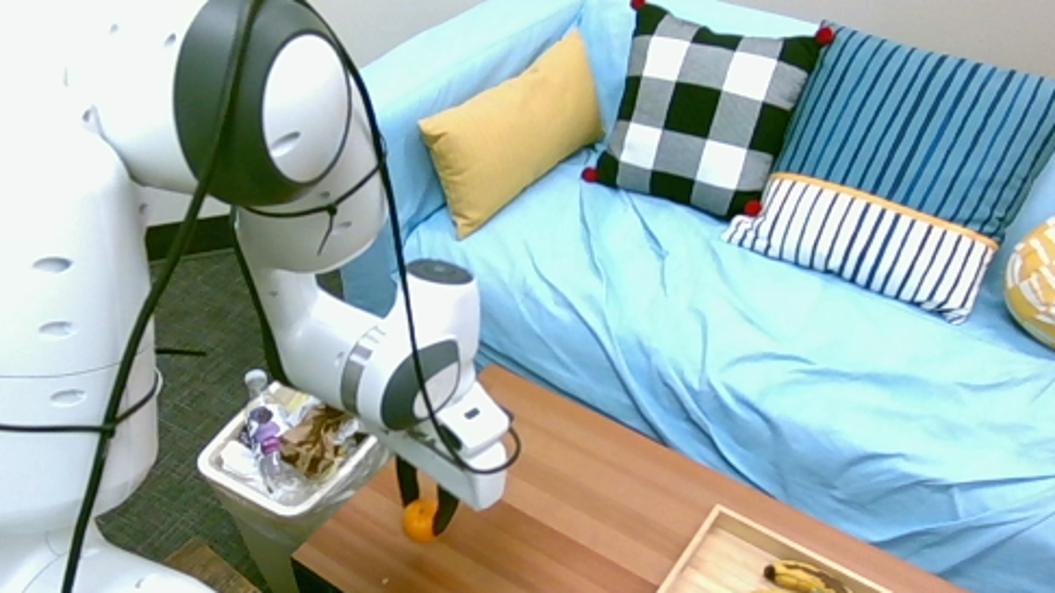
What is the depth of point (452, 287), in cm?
83.9
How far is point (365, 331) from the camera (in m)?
0.826
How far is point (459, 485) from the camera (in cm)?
97.2
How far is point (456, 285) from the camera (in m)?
0.842
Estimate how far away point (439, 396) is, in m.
0.817
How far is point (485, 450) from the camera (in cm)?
93.3
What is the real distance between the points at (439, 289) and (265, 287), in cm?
17.2
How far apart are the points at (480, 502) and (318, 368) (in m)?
0.247
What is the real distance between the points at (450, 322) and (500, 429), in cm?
14.6
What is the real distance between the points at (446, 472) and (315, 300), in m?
0.272
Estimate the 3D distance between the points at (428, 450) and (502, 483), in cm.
9.2
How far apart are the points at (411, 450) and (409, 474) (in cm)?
5.0
